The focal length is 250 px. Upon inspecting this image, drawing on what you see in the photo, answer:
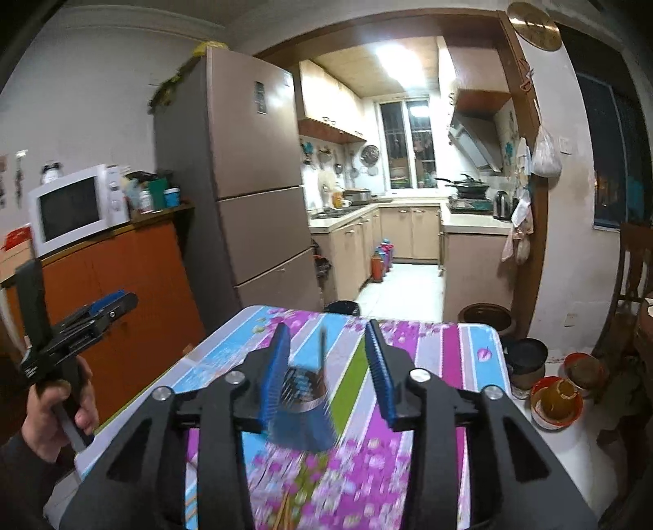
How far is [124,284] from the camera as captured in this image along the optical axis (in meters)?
0.719

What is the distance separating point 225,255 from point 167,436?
0.963m

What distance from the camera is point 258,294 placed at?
1058 millimetres

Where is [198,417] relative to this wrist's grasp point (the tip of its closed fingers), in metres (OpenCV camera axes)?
(-0.042, 0.010, -0.068)

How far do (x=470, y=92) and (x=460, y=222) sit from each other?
0.889 m

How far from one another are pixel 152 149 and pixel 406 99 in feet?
10.298

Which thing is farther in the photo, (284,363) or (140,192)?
(140,192)

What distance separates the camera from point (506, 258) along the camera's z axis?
1179mm

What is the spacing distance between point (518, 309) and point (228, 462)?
1.742 m

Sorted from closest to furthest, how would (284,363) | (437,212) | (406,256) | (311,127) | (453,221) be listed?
(284,363), (453,221), (311,127), (437,212), (406,256)

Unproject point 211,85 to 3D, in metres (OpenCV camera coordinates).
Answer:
(-0.450, -0.718, 0.696)

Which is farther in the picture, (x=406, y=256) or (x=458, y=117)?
(x=406, y=256)

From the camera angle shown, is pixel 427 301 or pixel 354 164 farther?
pixel 354 164

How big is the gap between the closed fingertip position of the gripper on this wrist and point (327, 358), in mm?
445

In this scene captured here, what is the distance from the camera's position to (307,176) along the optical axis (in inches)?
98.41

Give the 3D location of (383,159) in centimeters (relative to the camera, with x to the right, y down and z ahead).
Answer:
(77.9, -154.0, 320.2)

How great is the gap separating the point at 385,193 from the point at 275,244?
2.597m

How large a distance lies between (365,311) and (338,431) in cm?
183.4

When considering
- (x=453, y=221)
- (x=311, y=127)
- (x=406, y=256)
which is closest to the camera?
(x=453, y=221)

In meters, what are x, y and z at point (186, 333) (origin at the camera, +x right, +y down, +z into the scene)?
(-0.646, 0.291, 0.994)

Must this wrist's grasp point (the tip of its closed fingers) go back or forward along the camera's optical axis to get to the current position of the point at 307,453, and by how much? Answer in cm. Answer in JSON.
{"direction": "forward", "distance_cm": 18.5}

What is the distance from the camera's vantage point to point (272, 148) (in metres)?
1.052

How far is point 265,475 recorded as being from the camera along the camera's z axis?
276mm

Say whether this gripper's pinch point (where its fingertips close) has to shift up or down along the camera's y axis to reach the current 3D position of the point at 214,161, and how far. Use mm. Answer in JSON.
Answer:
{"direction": "up", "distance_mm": 437}

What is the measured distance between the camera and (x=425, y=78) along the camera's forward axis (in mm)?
2108

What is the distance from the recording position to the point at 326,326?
666mm

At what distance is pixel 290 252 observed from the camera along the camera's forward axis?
1227mm
